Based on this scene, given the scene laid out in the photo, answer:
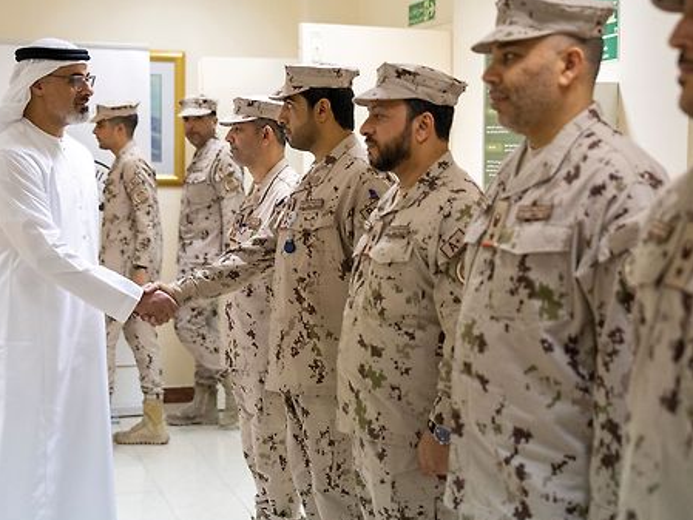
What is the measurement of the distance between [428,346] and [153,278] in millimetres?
3570

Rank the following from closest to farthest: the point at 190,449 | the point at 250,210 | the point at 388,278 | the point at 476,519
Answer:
the point at 476,519, the point at 388,278, the point at 250,210, the point at 190,449

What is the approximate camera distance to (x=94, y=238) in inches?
132

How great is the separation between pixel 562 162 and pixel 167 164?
5.15 m

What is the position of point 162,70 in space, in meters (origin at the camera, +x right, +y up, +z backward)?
(-1.21, 1.25, -6.72)

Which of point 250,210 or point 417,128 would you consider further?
point 250,210

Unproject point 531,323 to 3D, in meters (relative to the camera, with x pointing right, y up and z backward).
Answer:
(0.33, -0.11, -1.81)

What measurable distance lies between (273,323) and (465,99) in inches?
100

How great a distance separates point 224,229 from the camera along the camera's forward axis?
597cm

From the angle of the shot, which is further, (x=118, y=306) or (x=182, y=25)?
(x=182, y=25)

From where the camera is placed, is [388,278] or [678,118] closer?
[388,278]

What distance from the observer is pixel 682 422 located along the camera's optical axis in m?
1.36

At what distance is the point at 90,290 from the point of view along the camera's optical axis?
3.00 metres

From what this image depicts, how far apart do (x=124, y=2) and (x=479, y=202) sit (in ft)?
16.4

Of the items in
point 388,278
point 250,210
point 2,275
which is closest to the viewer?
point 388,278

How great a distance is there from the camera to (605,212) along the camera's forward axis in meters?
1.79

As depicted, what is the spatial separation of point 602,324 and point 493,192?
410 mm

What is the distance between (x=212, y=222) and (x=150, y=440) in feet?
4.33

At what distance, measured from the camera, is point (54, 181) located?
309cm

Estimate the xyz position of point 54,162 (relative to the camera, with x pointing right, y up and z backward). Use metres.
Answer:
(-0.89, 0.30, -3.12)

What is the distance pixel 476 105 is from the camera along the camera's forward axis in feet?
16.9

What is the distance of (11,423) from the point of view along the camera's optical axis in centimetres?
298

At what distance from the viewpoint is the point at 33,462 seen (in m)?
3.00
